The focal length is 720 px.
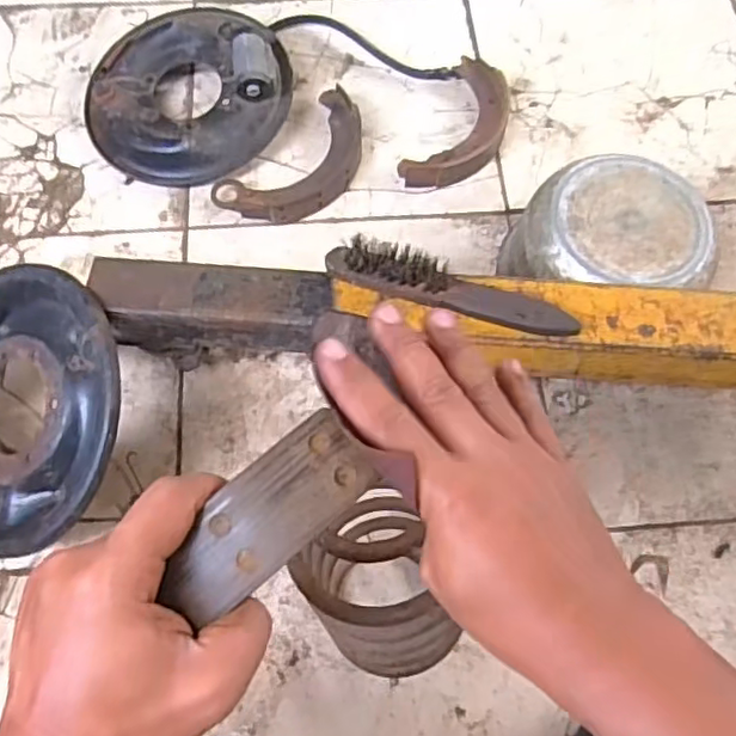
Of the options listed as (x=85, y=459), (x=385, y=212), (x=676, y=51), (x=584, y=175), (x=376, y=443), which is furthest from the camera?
(x=676, y=51)

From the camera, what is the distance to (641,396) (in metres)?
0.819

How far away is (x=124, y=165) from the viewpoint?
0.918 metres

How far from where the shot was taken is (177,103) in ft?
3.163

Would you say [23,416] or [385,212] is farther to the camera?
[385,212]

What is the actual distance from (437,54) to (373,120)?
0.153 metres

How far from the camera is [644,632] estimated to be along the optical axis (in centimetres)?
26.8

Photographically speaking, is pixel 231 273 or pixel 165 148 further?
pixel 165 148

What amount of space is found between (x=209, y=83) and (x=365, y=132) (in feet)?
0.758

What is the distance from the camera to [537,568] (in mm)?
272

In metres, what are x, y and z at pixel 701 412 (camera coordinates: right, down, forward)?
(0.371, 0.050, 0.806)

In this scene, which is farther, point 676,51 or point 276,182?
point 676,51

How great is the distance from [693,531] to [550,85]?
0.609 meters

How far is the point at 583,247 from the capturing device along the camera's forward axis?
74.3 cm

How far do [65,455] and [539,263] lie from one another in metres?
0.510

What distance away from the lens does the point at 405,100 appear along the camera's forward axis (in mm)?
973

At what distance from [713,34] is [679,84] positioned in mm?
121

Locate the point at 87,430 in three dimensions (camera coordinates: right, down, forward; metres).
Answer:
(-0.253, 0.057, 0.653)

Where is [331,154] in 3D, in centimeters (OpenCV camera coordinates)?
(-4.6, -26.8, 90.3)

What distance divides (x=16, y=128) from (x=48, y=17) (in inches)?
7.83

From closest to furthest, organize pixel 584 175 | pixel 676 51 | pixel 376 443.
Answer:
1. pixel 376 443
2. pixel 584 175
3. pixel 676 51

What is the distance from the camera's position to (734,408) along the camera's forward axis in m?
0.807

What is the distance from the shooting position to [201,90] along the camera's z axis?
0.977 metres
